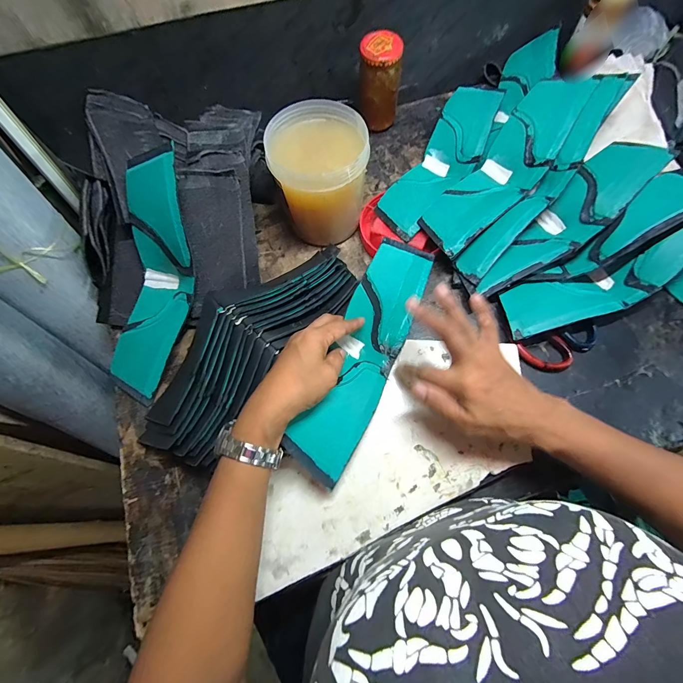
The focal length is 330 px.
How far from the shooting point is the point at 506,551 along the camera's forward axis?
0.206 metres

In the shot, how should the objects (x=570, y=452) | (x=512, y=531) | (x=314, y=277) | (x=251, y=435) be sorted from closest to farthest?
(x=512, y=531) → (x=251, y=435) → (x=570, y=452) → (x=314, y=277)

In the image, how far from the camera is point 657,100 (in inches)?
19.51

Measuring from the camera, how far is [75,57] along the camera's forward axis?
0.438m

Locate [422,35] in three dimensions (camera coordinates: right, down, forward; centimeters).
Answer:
(12.9, -48.8, 52.4)

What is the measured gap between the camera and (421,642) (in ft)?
0.572

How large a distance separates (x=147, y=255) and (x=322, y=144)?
0.260 m

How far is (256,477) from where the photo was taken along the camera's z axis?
0.263 meters

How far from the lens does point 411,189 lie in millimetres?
472

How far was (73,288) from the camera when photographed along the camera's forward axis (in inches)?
16.67

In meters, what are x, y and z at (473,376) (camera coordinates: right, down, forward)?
(0.120, 0.032, 0.300)

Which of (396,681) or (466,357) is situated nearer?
(396,681)

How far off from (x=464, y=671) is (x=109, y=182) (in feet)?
1.798

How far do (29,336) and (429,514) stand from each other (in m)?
0.520

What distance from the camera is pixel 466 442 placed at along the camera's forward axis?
35.1 cm

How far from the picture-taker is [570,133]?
0.433m

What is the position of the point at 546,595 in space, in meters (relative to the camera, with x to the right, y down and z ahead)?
(0.113, 0.139, 0.181)

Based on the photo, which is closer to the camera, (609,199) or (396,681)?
(396,681)

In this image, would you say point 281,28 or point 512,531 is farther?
point 281,28

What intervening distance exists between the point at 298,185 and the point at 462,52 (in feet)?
1.493

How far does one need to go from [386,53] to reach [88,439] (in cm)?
75.1

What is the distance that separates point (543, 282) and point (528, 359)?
106 millimetres

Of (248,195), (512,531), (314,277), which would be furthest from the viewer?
(248,195)
